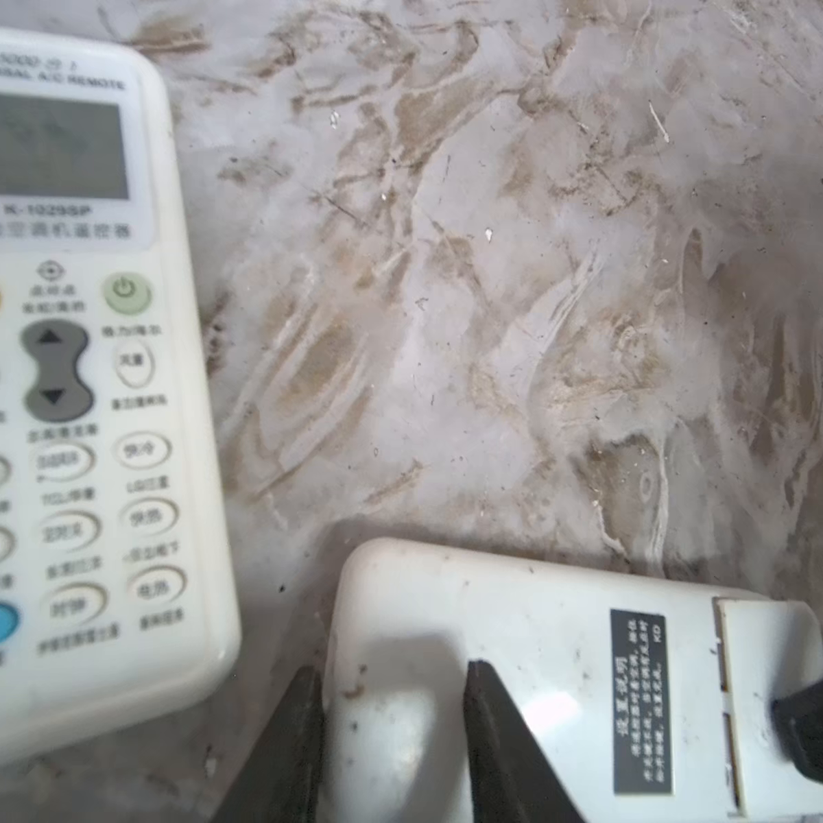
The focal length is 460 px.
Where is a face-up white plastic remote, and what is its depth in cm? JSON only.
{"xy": [65, 595], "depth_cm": 7.6}
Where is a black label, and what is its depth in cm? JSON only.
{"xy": [641, 693], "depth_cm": 10.9}
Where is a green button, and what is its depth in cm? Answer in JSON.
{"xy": [124, 287], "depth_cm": 9.0}
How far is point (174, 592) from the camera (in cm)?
8.1
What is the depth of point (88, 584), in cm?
7.9
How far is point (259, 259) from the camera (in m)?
0.126
